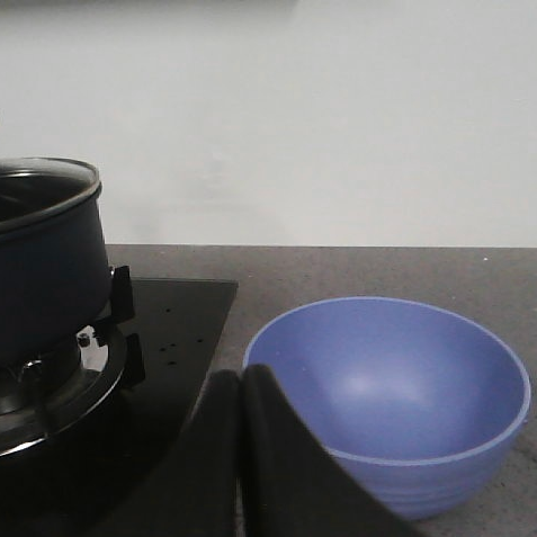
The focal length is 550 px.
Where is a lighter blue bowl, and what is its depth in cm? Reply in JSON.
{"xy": [391, 393], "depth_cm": 36.5}
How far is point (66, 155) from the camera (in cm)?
62.7
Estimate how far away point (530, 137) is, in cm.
57.7
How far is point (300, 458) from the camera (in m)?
0.079
